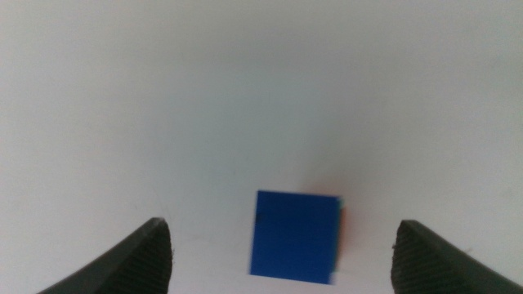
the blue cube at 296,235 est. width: 0.048 metres
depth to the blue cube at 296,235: 0.216 metres
